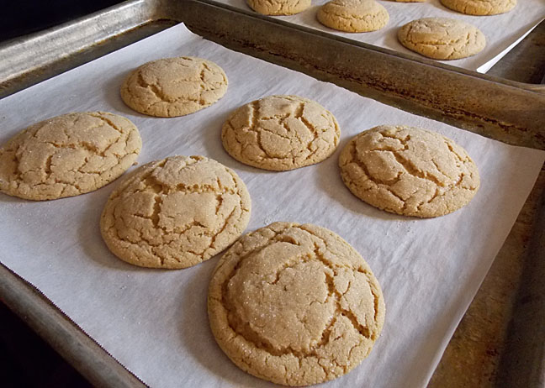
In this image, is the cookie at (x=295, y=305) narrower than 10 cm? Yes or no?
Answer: Yes.
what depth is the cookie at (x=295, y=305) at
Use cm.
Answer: About 27.9 cm.
